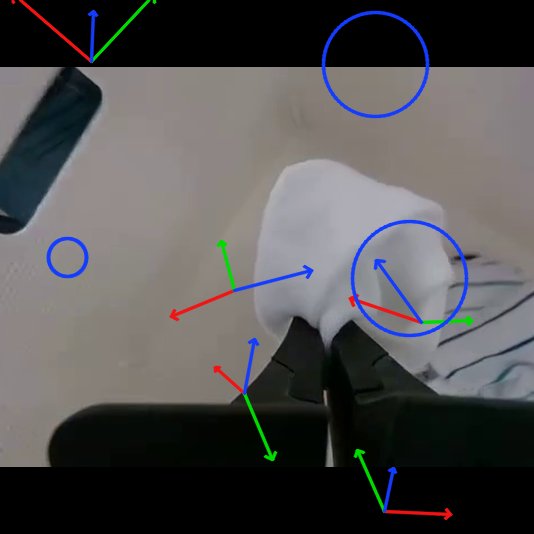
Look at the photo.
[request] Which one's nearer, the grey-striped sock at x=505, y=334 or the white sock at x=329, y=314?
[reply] The white sock is the nearer one.
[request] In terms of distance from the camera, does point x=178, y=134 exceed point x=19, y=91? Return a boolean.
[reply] True
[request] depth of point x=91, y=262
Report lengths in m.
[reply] It's roughly 0.218 metres from the lens.
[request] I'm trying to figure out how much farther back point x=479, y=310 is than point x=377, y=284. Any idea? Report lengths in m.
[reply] Around 0.164 metres, I think.
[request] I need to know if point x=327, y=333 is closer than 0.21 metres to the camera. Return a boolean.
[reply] True
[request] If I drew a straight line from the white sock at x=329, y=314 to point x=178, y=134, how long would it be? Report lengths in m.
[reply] Just about 0.170 metres.
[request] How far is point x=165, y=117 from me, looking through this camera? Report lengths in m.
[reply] The depth is 0.205 metres.
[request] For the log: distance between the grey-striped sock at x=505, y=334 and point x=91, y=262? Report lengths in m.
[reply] Straight line: 0.287 metres.
